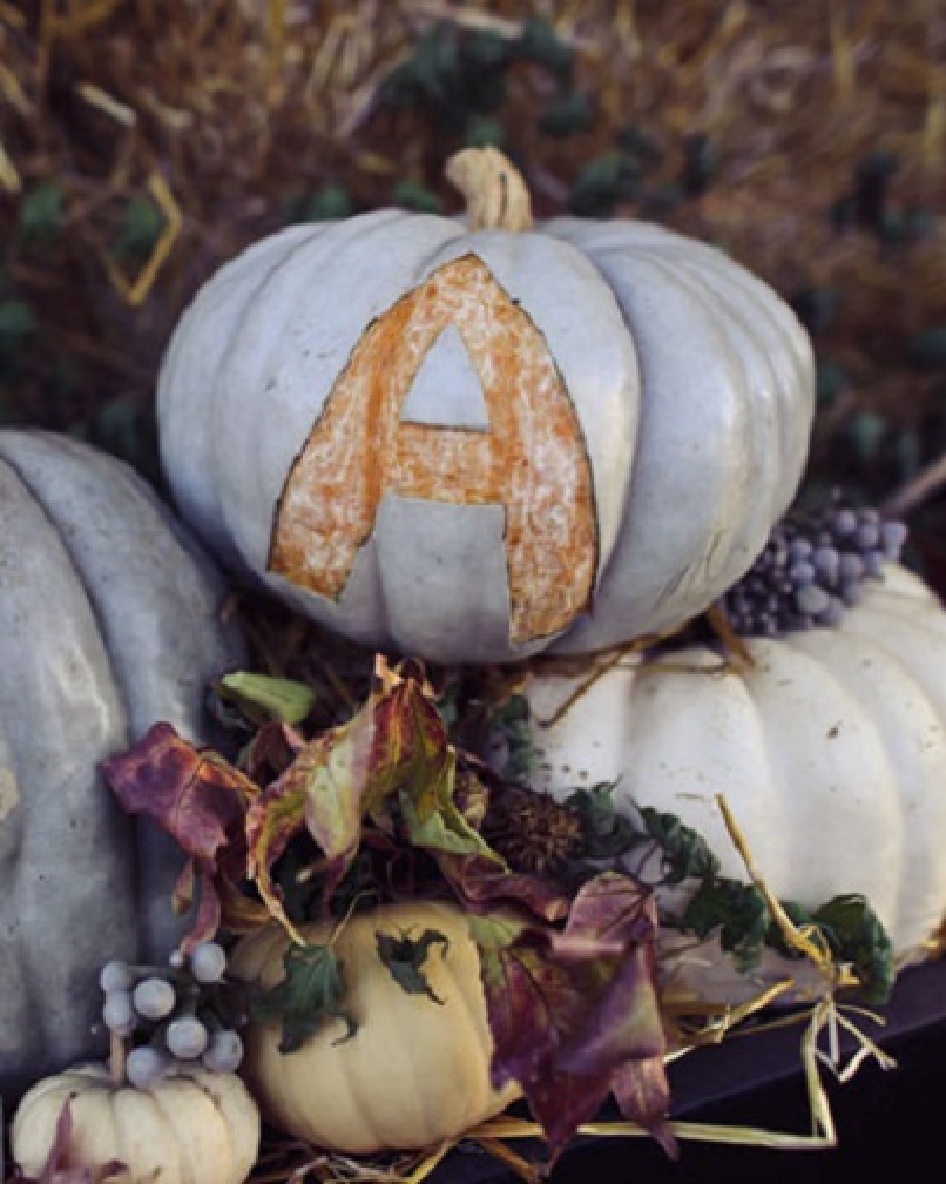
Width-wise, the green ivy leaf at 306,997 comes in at 3.7 cm.
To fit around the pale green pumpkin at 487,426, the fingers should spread 28.9 cm.
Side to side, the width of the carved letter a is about 14.8 cm.
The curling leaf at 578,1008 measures 8.9 cm across.
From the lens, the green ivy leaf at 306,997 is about 91.9 cm away.
